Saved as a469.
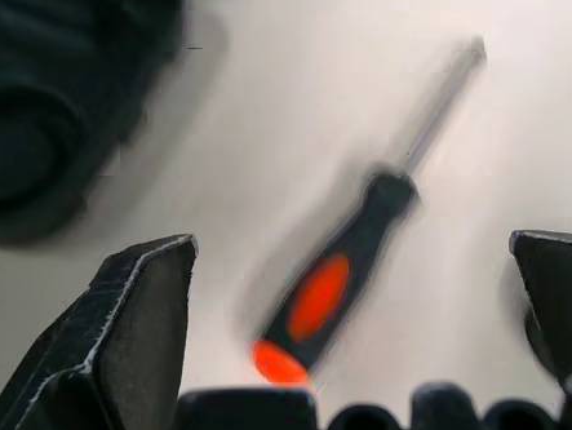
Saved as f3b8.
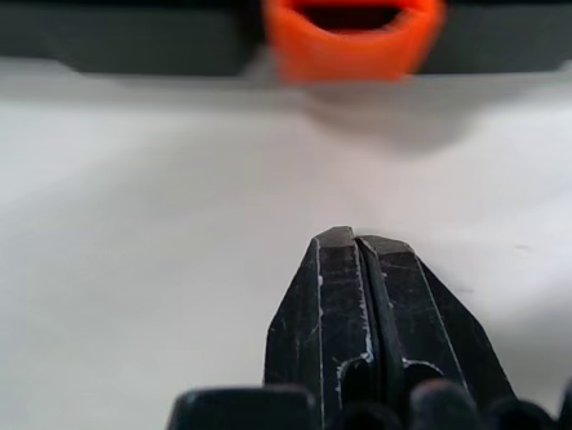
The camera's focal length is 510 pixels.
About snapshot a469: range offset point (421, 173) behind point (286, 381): 4 cm
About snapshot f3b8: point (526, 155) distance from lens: 11 cm
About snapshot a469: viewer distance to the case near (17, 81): 21 cm
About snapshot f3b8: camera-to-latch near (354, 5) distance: 9 cm
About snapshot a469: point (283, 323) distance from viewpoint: 19 cm
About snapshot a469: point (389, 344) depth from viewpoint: 19 cm
